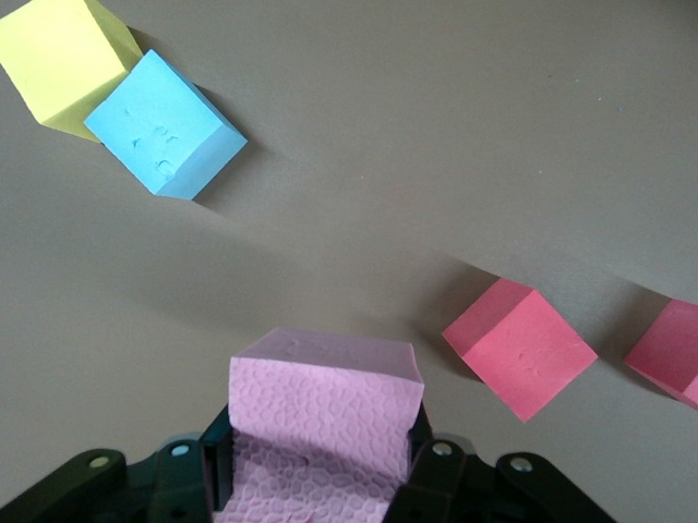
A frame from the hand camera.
1. How far away does the point at column 333, row 204 sit from the point where this was shot, in cm?
Around 31.0 cm.
2. Let me know the depth of the point at column 410, row 128. In cm, please.
Around 30.3 cm.
3. the point at column 314, row 367 vs the point at column 103, row 350, which is further away
The point at column 103, row 350.
4. Find the depth of the point at column 677, row 293. In cm, please.
Around 31.2 cm.
5. Where along the depth axis is the point at column 635, row 78, counting from the camera, in cm?
Around 29.6 cm.
